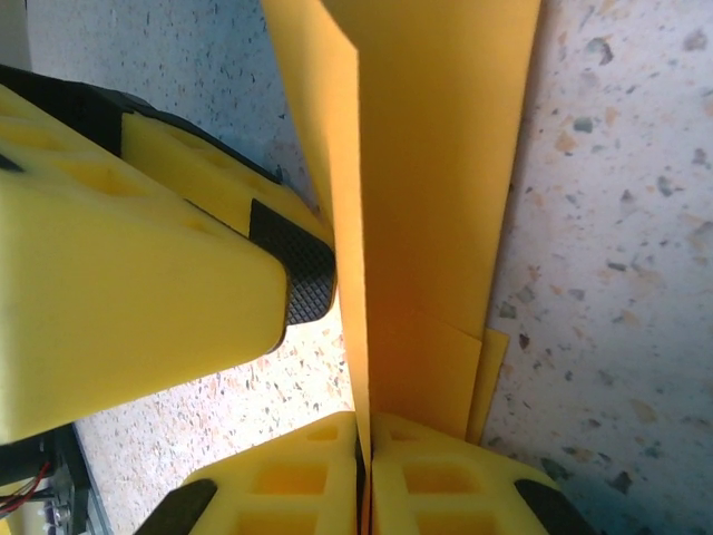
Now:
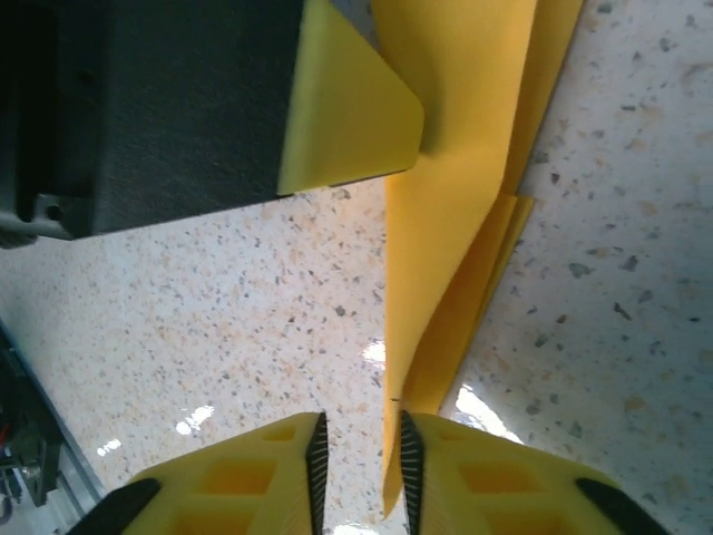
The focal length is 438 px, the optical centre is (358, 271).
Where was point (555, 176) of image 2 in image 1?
[524, 339]
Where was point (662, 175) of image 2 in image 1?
[664, 370]
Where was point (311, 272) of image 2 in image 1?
[276, 385]
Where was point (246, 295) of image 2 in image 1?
[222, 392]
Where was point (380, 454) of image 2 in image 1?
out of view
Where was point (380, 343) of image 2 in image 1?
hidden
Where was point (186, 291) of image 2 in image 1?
hidden
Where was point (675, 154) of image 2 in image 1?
[682, 344]
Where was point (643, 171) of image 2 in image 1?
[637, 358]
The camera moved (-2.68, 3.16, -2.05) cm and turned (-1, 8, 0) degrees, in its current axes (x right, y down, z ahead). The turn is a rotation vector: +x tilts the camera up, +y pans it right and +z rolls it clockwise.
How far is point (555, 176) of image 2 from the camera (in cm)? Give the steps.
In image 1: (524, 339)
Lens distortion: small
With the camera's turn undone = (524, 339) rotated by (1, -8, 0) degrees = (457, 329)
Parallax in y = 329 - 176 = 153 px
Pixels from centre = 329 - 271 = 58 px
Depth = (focal length × move down - pixels from centre × move ahead) / parallax = (438 × 3.16 - 58 × (-2.05)) / 153 = (1384.08 - (-118.9)) / 153 = 1502.98 / 153 = 9.8 cm
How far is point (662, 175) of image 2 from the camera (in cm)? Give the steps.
In image 1: (664, 370)
Lens distortion: small
With the camera's turn undone = (664, 370) rotated by (1, -8, 0) degrees = (580, 354)
Parallax in y = 354 - 175 = 179 px
Pixels from centre = 354 - 271 = 83 px
Depth = (focal length × move down - pixels from centre × move ahead) / parallax = (438 × 3.16 - 83 × (-2.05)) / 179 = (1384.08 - (-170.15)) / 179 = 1554.23 / 179 = 8.7 cm
